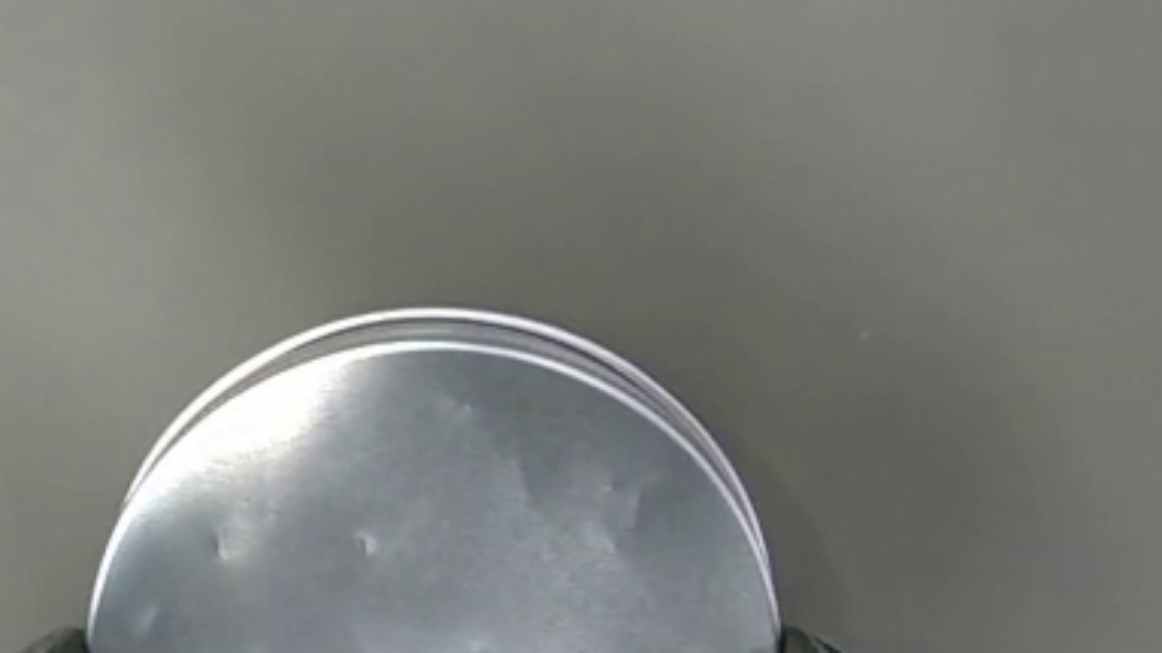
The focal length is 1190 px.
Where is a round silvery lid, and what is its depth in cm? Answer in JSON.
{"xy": [440, 618], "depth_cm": 13.2}
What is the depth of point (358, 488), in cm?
12.8
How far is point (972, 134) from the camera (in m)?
0.131
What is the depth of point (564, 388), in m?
0.125
